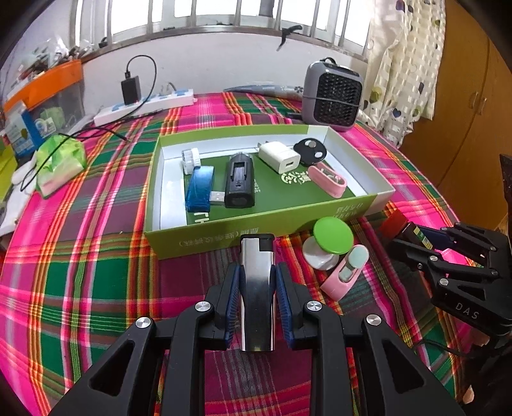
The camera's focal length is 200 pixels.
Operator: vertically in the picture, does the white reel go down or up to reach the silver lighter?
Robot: down
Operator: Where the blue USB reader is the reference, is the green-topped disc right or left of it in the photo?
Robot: right
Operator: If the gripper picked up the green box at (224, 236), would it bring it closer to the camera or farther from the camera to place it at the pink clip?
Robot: farther
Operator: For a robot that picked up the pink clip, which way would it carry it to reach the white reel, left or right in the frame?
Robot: left
